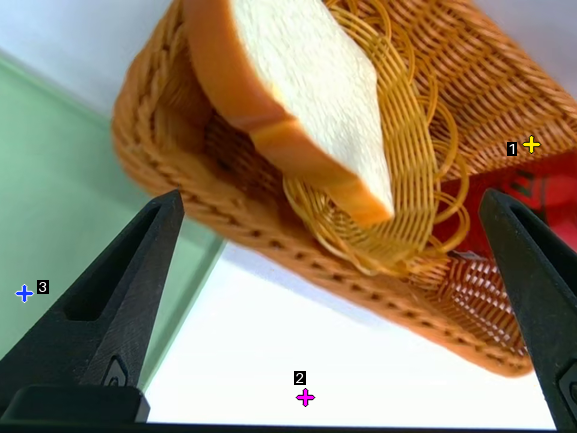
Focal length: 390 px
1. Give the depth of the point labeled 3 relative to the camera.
22.2 cm
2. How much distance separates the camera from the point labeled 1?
29.6 cm
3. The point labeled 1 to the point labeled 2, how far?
25.6 cm
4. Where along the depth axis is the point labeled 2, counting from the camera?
27.9 cm
